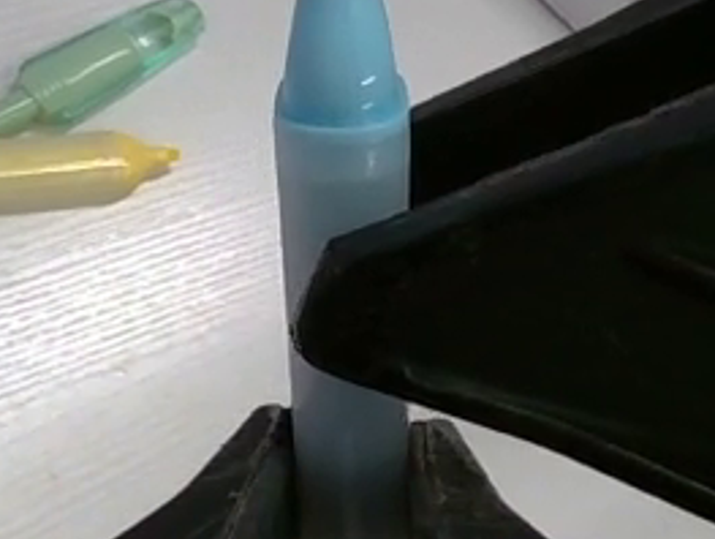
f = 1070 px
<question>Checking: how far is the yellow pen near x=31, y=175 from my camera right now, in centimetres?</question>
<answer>38.5 cm</answer>
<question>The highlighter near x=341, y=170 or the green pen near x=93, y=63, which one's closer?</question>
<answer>the highlighter</answer>
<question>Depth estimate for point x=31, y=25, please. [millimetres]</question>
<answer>419 mm</answer>
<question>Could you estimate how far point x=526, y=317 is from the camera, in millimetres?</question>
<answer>110 mm</answer>
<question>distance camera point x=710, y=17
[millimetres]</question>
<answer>130 mm</answer>
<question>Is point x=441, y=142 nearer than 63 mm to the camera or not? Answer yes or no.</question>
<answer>no</answer>
